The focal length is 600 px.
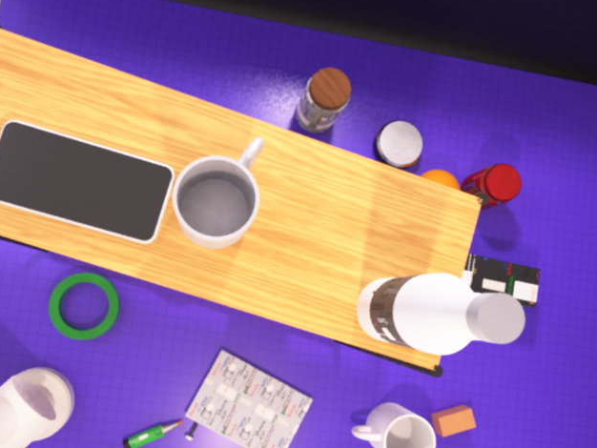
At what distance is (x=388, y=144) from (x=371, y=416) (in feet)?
1.517

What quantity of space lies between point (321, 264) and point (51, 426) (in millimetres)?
579

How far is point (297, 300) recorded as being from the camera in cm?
57.1

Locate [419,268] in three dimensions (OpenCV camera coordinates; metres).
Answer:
(0.119, 0.044, 0.593)

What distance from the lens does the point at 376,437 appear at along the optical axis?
92.5 centimetres

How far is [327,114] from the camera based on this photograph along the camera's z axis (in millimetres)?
950

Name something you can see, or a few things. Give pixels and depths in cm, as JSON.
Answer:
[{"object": "can", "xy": [398, 144], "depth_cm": 104.7}, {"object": "book", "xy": [249, 407], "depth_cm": 97.4}, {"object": "jar", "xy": [494, 184], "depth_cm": 99.1}]

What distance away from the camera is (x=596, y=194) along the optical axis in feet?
3.718

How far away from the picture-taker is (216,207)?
0.565m

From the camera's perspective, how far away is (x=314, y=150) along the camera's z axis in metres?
0.591

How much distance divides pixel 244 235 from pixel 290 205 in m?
0.053

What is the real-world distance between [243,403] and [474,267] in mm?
440

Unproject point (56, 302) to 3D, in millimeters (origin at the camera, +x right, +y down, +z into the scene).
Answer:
(-376, 122, 942)

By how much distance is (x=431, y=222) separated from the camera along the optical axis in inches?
23.63

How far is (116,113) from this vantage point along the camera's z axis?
566mm
